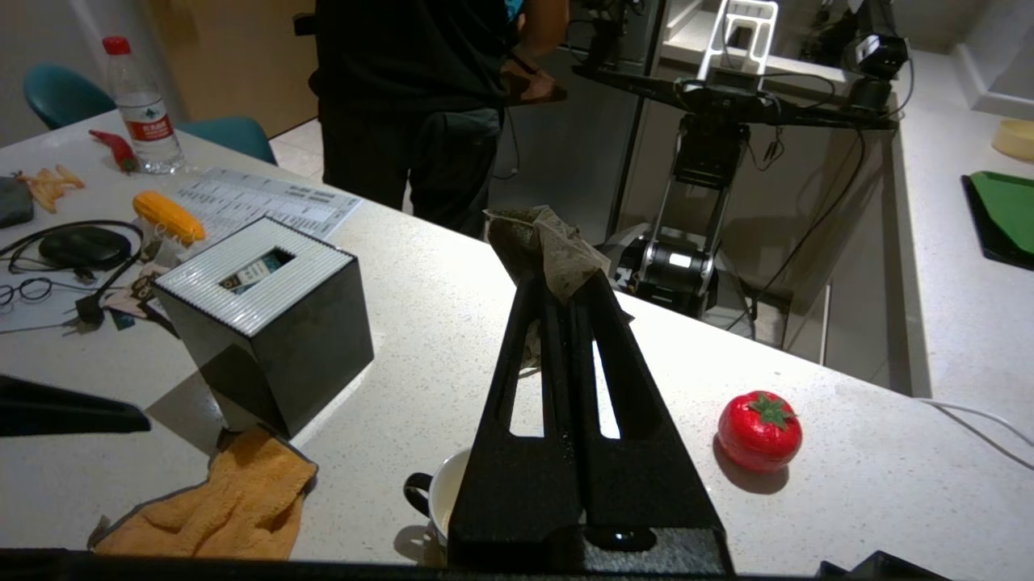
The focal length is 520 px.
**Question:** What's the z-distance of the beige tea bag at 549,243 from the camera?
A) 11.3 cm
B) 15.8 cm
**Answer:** A)

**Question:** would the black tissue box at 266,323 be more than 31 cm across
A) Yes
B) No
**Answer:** B)

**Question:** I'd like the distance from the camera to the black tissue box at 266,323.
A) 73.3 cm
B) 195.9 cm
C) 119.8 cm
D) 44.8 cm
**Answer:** D)

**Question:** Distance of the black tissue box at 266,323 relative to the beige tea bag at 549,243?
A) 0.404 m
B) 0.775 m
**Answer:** A)

